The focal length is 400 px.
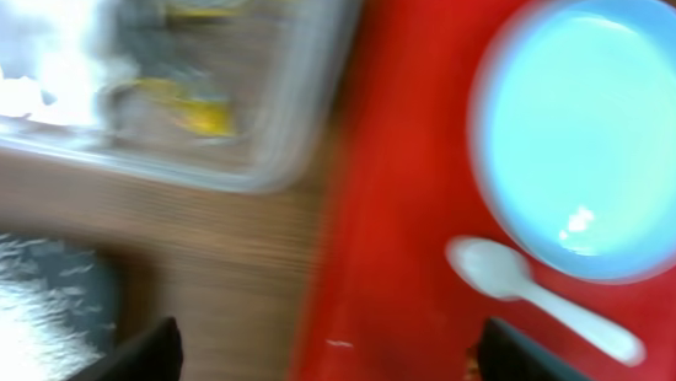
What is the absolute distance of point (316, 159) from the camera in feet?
0.802

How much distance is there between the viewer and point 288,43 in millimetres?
238

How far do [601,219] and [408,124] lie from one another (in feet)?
0.503

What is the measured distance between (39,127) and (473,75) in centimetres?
25.9

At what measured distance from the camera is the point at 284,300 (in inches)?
9.58

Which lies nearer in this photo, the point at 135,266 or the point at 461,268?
the point at 135,266

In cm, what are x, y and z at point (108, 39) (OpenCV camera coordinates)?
(-12.5, -8.2, 21.6)

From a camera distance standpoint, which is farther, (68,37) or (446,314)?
(446,314)

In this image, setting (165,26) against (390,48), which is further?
(390,48)

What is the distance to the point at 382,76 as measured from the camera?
0.249 metres

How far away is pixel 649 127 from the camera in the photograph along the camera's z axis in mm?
280

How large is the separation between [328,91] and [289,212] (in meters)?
0.077

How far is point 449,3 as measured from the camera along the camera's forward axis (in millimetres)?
256

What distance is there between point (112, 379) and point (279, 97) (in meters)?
0.193

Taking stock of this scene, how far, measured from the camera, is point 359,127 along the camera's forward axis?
0.812 ft

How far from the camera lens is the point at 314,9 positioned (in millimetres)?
241

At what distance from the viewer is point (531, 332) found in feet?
0.898

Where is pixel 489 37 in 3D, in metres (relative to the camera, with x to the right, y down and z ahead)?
(0.099, -0.100, 0.262)

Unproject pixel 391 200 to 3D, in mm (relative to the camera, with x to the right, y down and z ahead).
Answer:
(34, 7, 253)

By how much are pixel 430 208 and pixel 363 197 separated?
4.6 cm

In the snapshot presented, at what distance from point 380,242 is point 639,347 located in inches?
8.47
